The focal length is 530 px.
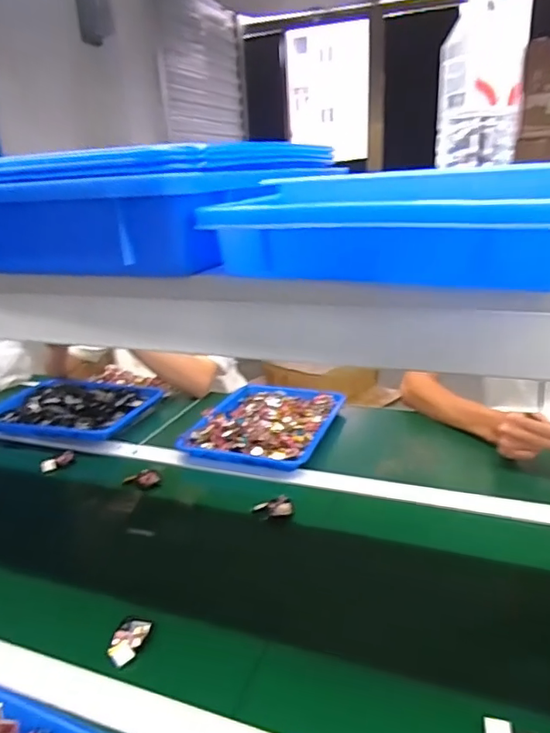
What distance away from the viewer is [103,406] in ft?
3.48

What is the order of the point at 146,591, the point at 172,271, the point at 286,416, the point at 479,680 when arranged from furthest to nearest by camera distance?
the point at 146,591 > the point at 479,680 > the point at 286,416 > the point at 172,271

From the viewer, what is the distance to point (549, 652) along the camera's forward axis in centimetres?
112.2

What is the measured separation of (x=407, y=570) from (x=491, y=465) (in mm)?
526

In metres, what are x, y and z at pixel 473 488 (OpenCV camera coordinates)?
(0.329, 0.202, 0.873)

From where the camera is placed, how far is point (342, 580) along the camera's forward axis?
1.35 m

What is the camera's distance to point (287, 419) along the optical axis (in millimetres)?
1001

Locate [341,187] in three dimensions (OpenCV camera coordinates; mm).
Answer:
(38, -102, 300)

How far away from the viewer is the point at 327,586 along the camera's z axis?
1.37 m

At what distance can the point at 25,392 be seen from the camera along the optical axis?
115.6cm

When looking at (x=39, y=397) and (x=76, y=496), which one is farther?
(x=76, y=496)

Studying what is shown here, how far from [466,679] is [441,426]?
629 millimetres

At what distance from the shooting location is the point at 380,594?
1.31 meters

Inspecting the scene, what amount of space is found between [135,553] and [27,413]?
1.573 ft

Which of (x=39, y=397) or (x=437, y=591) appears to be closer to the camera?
(x=39, y=397)

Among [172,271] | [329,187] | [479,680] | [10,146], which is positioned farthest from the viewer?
[10,146]

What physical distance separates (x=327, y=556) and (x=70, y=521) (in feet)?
2.14

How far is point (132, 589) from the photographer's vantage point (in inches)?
52.08

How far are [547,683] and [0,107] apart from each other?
2.60m

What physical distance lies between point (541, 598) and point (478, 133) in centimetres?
106.2

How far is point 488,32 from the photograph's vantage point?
0.49m

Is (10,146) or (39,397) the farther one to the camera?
(10,146)

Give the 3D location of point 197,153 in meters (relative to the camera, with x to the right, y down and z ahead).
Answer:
(-0.048, -0.132, 0.327)
